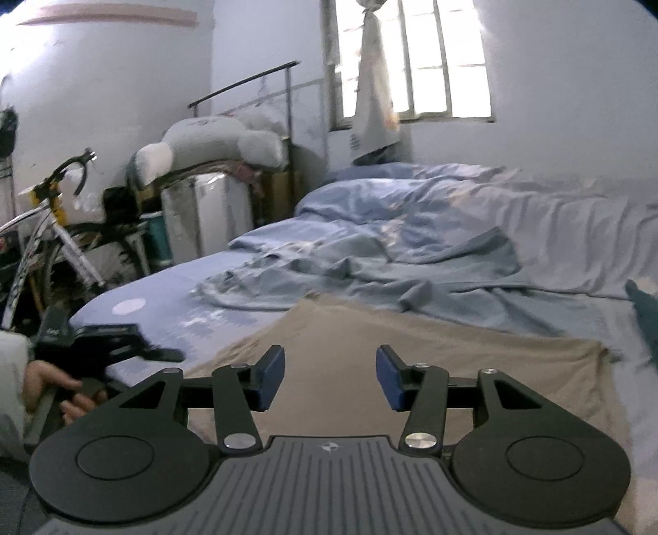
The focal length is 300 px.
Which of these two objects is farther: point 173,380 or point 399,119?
point 399,119

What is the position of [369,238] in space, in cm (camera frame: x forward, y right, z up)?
(80.5, 10.9, 10.7)

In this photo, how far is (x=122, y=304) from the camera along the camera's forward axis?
2.116ft

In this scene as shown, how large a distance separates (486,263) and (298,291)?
0.43 meters

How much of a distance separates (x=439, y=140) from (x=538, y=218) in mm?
734

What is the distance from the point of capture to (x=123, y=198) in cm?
151.7

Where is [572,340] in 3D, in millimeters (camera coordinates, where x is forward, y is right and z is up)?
(346, 365, -92)

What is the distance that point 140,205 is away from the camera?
5.070ft

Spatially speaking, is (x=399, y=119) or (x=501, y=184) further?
(x=399, y=119)

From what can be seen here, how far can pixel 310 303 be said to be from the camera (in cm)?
56.5

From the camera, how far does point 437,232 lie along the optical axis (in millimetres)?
909

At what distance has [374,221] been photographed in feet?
3.53

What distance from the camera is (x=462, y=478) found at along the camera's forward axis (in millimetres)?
43

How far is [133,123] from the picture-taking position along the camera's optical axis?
5.245 ft

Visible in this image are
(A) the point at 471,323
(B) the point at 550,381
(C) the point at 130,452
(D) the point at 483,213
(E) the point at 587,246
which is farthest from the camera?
(D) the point at 483,213

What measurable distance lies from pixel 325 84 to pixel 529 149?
1.17 metres

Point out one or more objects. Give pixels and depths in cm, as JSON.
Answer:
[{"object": "rumpled blue garment", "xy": [370, 272], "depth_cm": 64.3}, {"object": "heaped quilt", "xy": [411, 194], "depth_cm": 104.6}, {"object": "shirt", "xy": [411, 354], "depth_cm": 40.4}]

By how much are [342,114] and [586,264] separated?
1.49m
